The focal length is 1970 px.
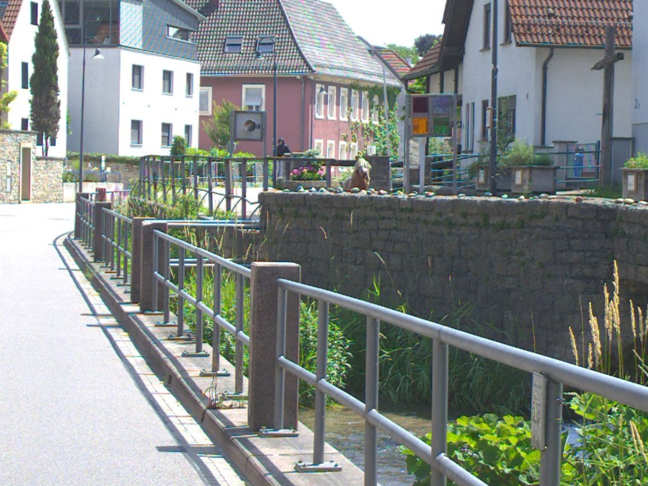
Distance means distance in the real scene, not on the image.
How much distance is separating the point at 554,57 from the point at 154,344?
100 ft

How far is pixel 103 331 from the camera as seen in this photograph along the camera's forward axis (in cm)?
2222

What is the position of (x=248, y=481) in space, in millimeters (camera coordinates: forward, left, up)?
(11531, 440, -1388)

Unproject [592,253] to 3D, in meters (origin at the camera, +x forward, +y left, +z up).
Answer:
(19.56, -2.65, -0.10)

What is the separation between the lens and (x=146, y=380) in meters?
17.5

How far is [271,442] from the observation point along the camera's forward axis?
1256 cm

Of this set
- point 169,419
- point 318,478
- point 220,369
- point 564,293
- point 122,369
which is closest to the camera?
point 318,478

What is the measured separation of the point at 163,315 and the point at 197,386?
6901 mm

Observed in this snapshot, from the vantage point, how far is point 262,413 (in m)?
14.2

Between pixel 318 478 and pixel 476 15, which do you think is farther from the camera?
pixel 476 15

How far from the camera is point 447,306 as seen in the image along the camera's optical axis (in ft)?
69.9

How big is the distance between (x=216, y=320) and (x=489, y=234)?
3.04 metres

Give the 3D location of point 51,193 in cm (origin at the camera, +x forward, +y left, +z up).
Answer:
(7924, 1102, 200)

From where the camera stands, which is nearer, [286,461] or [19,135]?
[286,461]

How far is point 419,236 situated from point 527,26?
32.7 m

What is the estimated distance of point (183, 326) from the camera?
21628mm

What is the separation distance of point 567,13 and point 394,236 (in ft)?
94.8

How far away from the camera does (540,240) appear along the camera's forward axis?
20097 mm

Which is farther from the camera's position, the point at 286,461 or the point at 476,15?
the point at 476,15

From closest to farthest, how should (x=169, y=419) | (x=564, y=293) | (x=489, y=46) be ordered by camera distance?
(x=169, y=419) < (x=564, y=293) < (x=489, y=46)

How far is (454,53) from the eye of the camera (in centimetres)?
6404

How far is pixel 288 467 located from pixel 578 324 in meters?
8.84

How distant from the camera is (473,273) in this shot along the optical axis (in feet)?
68.9
